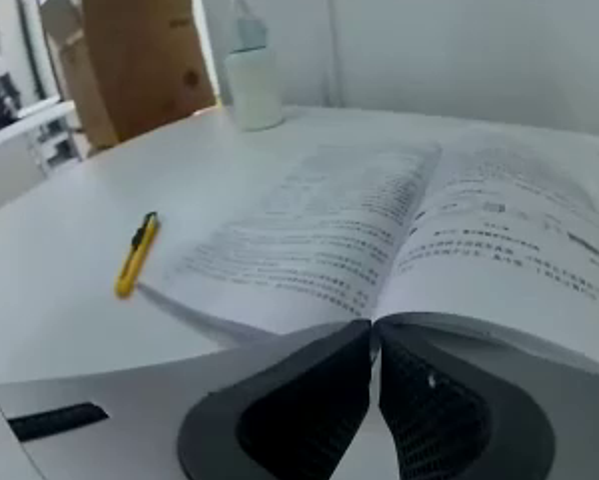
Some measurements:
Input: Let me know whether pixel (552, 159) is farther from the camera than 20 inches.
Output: No.
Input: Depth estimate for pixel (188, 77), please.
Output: Pixel (188, 77) sits about 81.9 centimetres away.
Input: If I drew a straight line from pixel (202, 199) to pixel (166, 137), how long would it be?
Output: Just about 34.1 centimetres.
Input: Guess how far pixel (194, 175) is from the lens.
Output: About 37.8 centimetres.
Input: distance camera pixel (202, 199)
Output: Roughly 31.9 centimetres.
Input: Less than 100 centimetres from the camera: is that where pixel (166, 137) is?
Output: Yes.
